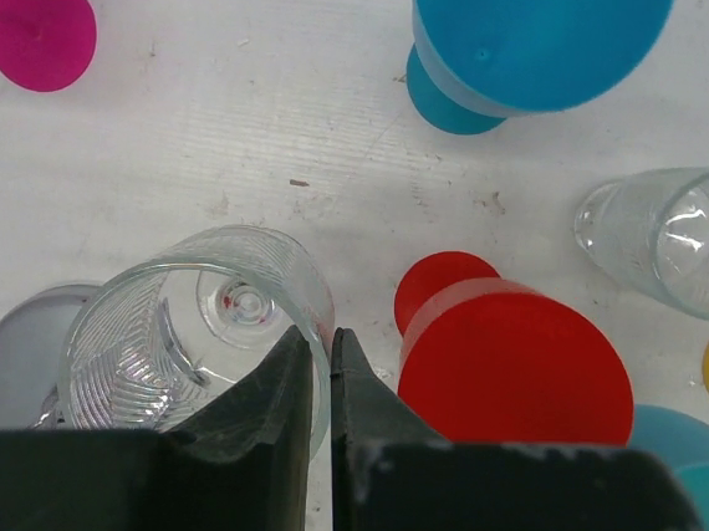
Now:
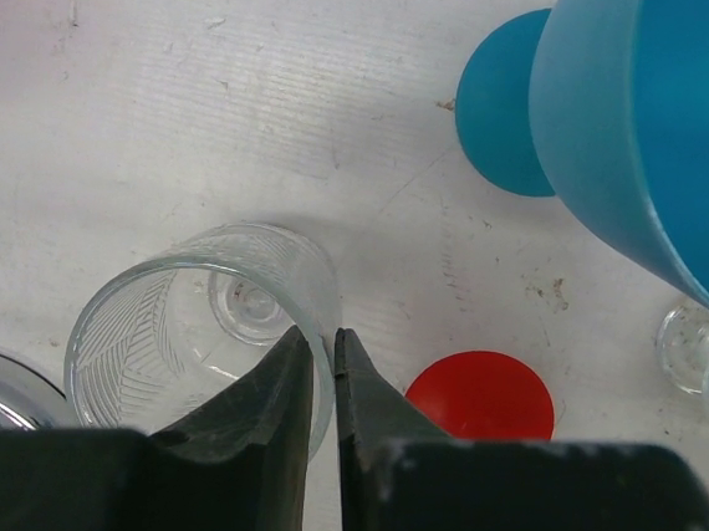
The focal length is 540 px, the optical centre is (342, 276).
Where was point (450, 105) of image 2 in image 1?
[403, 78]
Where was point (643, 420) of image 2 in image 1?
[575, 294]
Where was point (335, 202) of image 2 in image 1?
[332, 153]
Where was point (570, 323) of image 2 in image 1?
[508, 224]
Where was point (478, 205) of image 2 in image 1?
[431, 145]
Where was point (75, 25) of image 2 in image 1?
[153, 55]
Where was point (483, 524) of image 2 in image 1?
on the gripper
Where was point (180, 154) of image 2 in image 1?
[226, 132]
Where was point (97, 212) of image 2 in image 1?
[171, 178]
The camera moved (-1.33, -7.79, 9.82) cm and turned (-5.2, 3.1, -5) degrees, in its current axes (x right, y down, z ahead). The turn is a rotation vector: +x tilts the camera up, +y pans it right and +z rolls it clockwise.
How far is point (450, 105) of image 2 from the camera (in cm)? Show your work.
Same point in image 1: (403, 78)
Lens distortion: small
Corrected for the turn = (403, 78) rotated by (5.2, -3.1, 5) degrees = (395, 27)
Disparity in y = 27 − 105 = -78 px
Pixels from centre = 27 − 276 = -249 px
Depth = (focal length × move down − pixels from centre × move ahead) / disparity = (540 × (-7.79) − (-249) × 9.82) / (-78) = (-4206.6 − (-2445.18)) / (-78) = -1761.42 / (-78) = 22.6 cm
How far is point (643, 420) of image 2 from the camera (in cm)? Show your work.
Same point in image 1: (575, 294)
Lens distortion: small
Corrected for the turn = (575, 294) rotated by (5.2, -3.1, 5) degrees = (541, 264)
Disparity in y = 264 − 420 = -156 px
Pixels from centre = 264 − 276 = -12 px
Depth = (focal length × move down − pixels from centre × move ahead) / disparity = (540 × (-7.79) − (-12) × 9.82) / (-156) = (-4206.6 − (-117.84)) / (-156) = -4088.76 / (-156) = 26.2 cm
